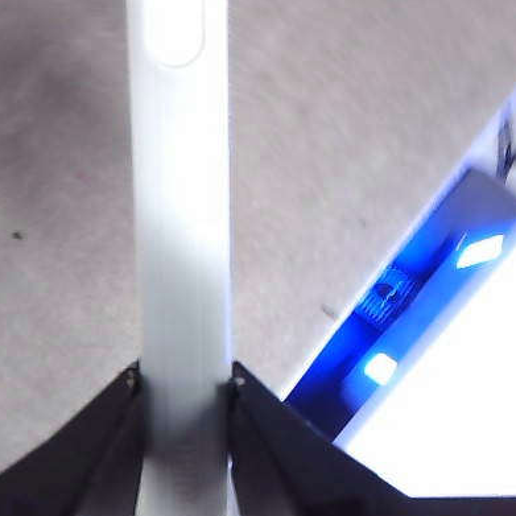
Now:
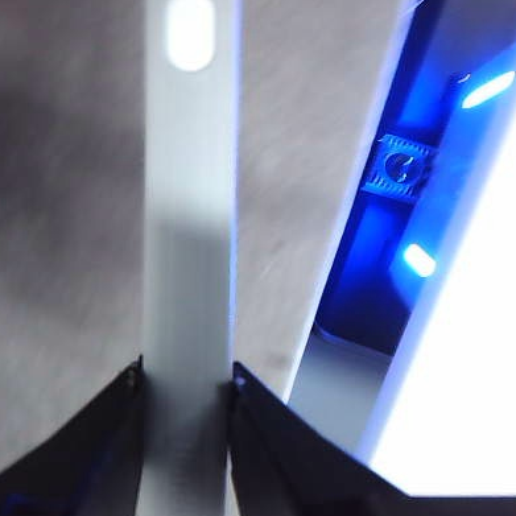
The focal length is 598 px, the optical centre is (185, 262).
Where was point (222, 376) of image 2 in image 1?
moved
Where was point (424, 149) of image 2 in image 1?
[410, 286]
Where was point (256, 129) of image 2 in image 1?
[385, 132]
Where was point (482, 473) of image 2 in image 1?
[462, 457]
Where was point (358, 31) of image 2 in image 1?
[481, 93]
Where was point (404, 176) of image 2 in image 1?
[384, 302]
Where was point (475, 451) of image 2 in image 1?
[463, 438]
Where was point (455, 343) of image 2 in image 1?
[476, 344]
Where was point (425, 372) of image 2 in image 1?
[446, 359]
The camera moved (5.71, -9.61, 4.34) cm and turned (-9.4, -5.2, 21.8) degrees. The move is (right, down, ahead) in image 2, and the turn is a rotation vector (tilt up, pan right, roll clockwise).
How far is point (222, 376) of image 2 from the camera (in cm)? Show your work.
Match in image 1: it moved, so can't triangulate
Depth by eye ≈ 11.6 cm
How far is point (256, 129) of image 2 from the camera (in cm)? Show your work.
Match in image 1: (385, 132)
Lens distortion: small
With the camera's turn undone = (385, 132) rotated by (9.4, 5.2, -21.8) degrees = (372, -63)
Parallax in y = -63 - 129 = -192 px
Pixels from centre = -63 - 262 = -325 px
Depth = (focal length × move down - pixels from centre × move ahead) / parallax = (598 × (-9.61) - (-325) × 4.34) / (-192) = (-5746.78 - (-1410.5)) / (-192) = -4336.28 / (-192) = 22.6 cm
